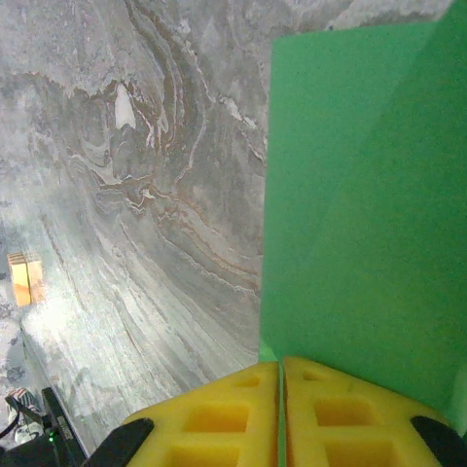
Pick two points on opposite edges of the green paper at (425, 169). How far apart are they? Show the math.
Actual size ~ 6.3 cm
Opposite edges: (425, 24), (425, 402)
Size in the image = 402 - 24 = 378 px
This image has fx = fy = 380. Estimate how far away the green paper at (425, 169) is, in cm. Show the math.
Depth = focal length * actual size / size in the image = 380 * 6.3 / 378 = 6.3 cm
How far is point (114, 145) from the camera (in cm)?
16.9
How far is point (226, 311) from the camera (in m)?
0.120
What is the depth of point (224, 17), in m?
0.096
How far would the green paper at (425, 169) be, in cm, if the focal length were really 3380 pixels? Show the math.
Depth = focal length * actual size / size in the image = 3380 * 6.3 / 378 = 56.3 cm
